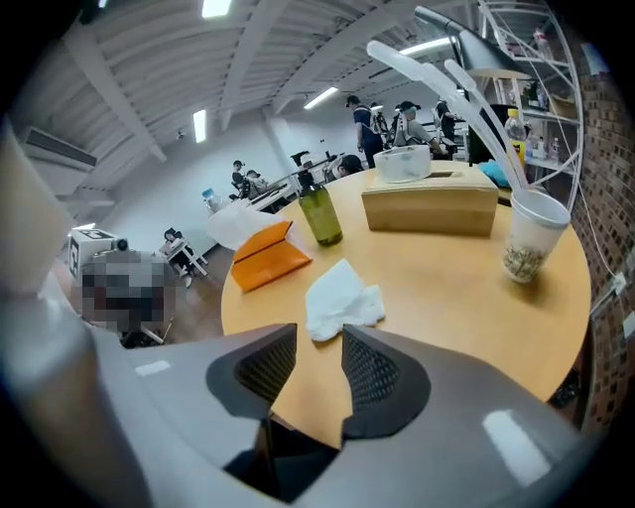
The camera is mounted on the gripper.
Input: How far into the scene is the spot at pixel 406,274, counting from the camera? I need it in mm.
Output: About 193 mm from the camera.
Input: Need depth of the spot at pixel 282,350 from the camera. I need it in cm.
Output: It's 8.8 cm away.
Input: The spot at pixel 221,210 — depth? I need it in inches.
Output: Its depth is about 9.0 in.
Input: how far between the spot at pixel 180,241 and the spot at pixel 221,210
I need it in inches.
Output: That's roughly 130.7 in.
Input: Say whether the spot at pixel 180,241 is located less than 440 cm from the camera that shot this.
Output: Yes
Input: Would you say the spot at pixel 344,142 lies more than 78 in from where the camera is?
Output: Yes
